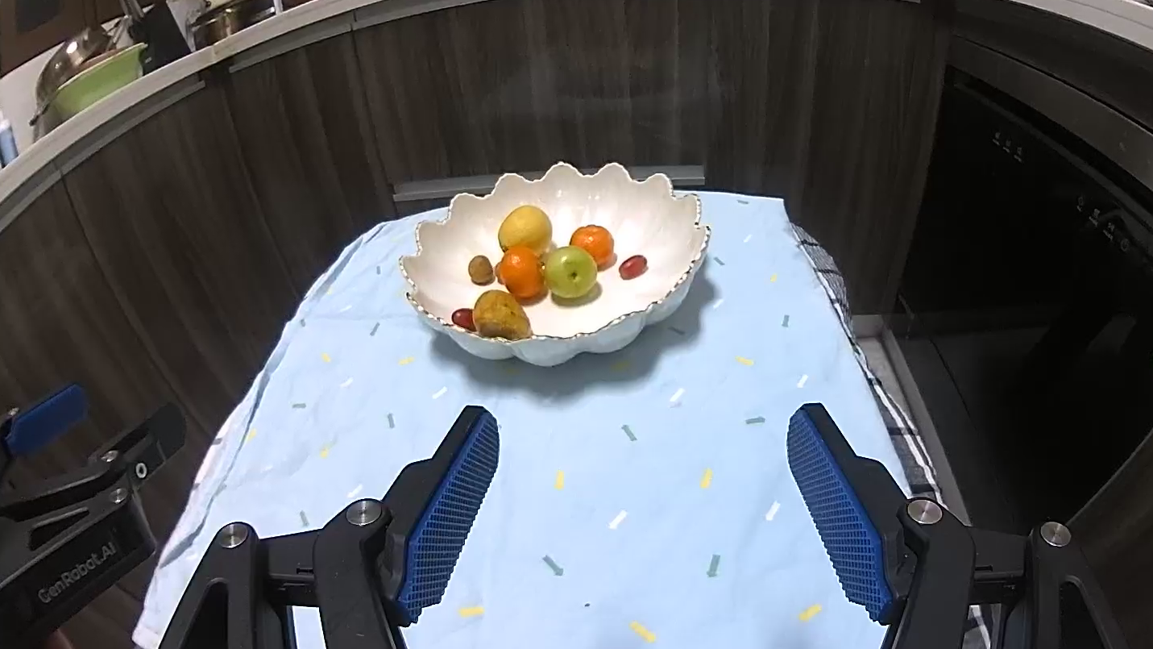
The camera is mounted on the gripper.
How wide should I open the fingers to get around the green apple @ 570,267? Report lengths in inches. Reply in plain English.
My estimate is 1.8 inches.
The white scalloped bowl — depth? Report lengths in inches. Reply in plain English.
20.0 inches, roughly.
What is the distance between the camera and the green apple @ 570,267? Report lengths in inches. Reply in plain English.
Somewhere near 17.0 inches.
